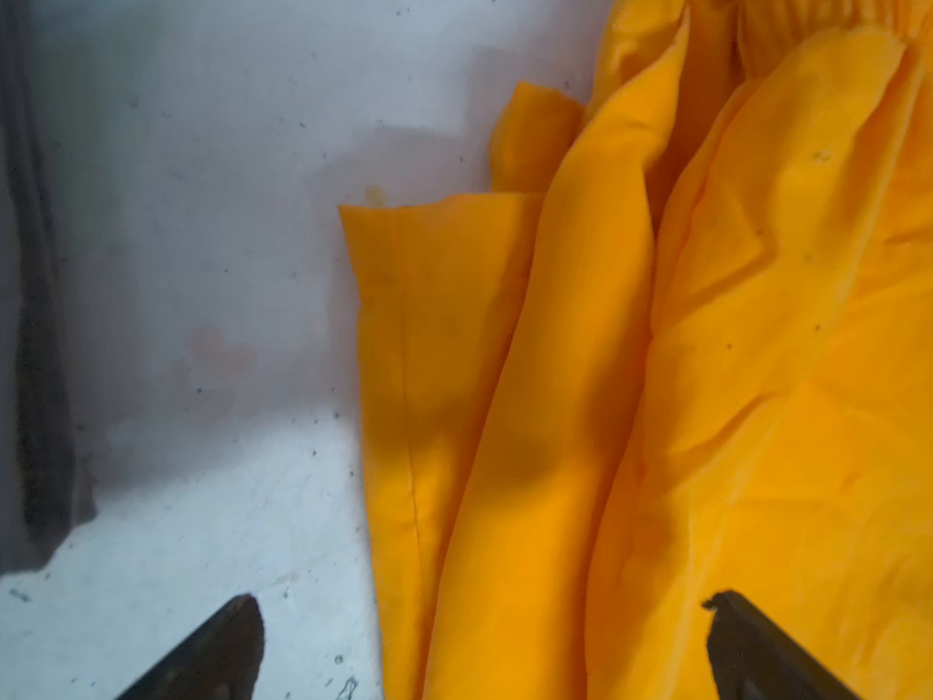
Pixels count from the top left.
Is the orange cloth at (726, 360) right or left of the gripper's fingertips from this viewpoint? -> right
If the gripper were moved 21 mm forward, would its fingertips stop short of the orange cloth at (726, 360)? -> yes
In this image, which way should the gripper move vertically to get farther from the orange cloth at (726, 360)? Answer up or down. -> down
